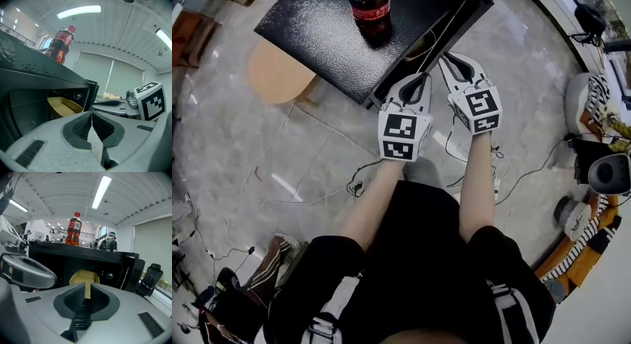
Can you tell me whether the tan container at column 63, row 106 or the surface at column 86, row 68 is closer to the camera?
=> tan container at column 63, row 106
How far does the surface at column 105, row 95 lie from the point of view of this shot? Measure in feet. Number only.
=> 7.0
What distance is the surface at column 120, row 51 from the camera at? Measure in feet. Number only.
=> 5.5
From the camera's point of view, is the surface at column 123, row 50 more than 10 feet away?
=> no
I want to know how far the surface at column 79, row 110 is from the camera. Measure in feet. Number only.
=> 0.8
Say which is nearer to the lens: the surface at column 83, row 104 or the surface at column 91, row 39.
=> surface at column 83, row 104
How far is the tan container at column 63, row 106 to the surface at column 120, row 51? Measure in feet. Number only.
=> 8.9
